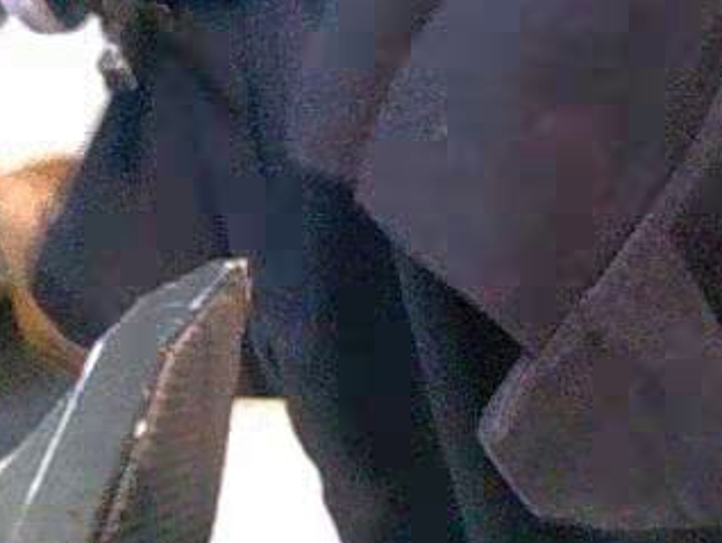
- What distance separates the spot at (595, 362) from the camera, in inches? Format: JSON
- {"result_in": 6.2}
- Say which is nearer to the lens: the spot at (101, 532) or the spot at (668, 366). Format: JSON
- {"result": "spot at (101, 532)"}
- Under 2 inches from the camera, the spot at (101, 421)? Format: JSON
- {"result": false}
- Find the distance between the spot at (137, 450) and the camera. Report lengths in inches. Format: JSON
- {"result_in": 3.1}
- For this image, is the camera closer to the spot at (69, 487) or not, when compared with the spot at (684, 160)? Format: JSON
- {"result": true}
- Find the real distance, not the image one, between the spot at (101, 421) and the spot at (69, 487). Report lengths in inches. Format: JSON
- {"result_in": 0.3}
